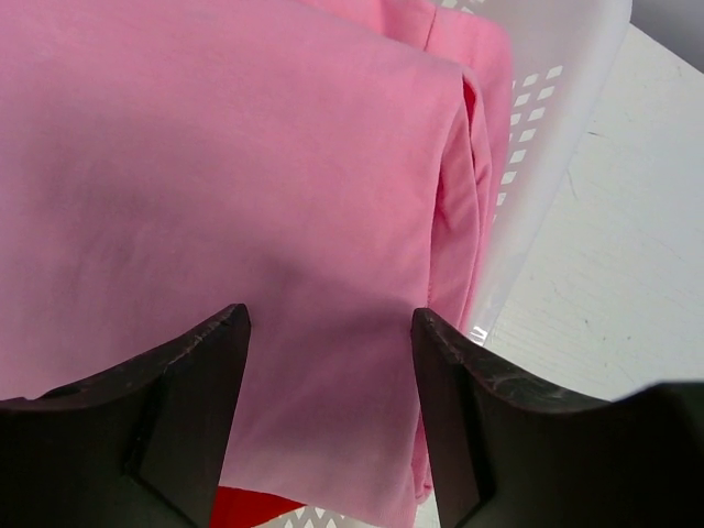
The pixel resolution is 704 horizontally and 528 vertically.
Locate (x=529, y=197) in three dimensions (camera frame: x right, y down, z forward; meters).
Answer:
(0.076, -0.029, 0.177)

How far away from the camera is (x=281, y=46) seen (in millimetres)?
155

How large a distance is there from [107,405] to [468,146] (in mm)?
144

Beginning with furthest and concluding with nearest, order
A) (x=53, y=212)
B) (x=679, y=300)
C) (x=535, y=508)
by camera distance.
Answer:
(x=679, y=300)
(x=53, y=212)
(x=535, y=508)

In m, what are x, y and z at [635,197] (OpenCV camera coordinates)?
(0.205, -0.050, 0.301)

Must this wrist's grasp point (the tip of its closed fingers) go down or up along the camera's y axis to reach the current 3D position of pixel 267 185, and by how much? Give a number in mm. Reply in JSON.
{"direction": "up", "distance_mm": 46}

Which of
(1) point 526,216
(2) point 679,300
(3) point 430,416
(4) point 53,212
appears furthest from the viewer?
(2) point 679,300

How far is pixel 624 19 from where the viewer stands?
0.576ft

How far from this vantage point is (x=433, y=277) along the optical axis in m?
0.169

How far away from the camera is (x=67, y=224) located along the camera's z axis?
145mm

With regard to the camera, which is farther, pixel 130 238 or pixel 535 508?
pixel 130 238

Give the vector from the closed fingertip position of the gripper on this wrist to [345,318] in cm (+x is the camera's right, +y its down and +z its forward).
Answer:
(0.6, 0.1, 0.5)

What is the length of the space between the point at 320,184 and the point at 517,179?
3.38 inches

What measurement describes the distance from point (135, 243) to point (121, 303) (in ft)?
0.068

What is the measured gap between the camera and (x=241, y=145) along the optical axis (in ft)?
0.493

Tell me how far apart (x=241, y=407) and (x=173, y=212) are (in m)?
0.072

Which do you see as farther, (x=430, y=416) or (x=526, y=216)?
(x=526, y=216)

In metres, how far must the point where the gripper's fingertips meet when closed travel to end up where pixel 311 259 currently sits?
0.021

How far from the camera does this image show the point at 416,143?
0.522ft

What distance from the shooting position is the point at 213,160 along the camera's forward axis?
0.149 metres

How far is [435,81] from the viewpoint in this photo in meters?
0.160

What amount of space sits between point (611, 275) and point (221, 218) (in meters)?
0.275

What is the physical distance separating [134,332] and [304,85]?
0.105 metres

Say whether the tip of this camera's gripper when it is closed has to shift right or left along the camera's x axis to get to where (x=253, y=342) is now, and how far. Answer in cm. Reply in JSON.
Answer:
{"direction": "left", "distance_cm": 2.7}

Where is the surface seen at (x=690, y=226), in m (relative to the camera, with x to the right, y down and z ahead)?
(0.252, -0.031, 0.310)

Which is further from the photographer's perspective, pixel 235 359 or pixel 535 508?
pixel 235 359

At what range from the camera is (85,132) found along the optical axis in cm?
14.5
